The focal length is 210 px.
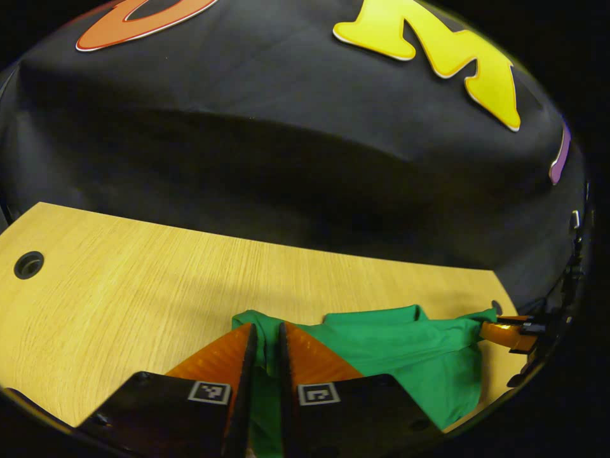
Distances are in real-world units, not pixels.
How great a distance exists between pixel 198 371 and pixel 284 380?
37mm

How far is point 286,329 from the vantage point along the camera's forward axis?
0.382ft

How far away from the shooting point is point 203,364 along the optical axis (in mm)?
62

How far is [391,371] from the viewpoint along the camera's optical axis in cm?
13.1

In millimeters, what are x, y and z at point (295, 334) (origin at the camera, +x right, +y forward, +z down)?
(-5, 111, 74)

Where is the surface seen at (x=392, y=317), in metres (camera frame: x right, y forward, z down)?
(0.101, 0.195, 0.112)

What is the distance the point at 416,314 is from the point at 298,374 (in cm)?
19.8

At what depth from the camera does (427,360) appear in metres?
0.142

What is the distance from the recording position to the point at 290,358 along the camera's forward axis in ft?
0.266

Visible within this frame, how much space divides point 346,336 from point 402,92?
0.352 metres

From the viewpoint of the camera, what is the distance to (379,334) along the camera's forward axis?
6.70 inches

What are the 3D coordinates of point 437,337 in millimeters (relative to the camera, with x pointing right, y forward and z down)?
(158, 166, 140)

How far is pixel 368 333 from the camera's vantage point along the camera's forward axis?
170 mm

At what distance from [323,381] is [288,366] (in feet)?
0.070

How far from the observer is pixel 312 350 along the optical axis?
0.295 feet

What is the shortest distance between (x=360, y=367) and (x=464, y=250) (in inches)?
17.73

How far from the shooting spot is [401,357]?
14.8 centimetres
